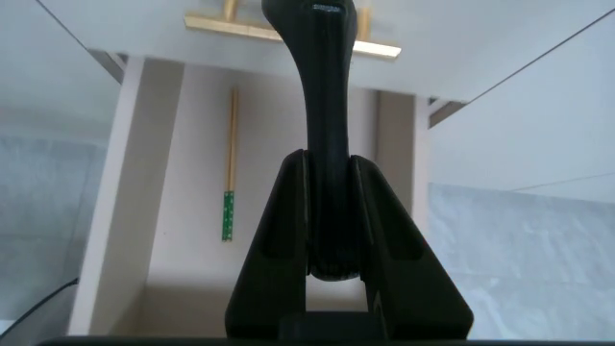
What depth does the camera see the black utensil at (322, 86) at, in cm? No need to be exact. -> Roughly 13 cm
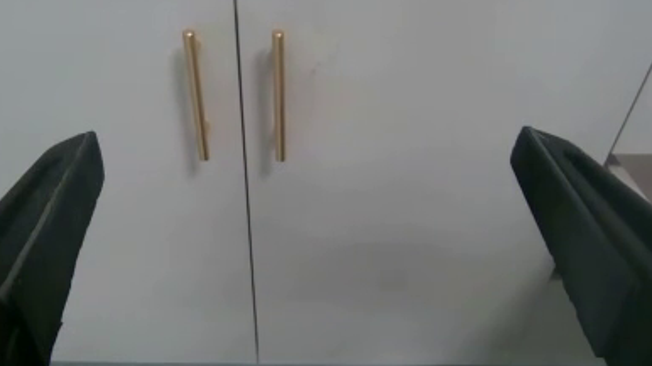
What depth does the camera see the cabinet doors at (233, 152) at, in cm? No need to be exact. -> Roughly 63 cm
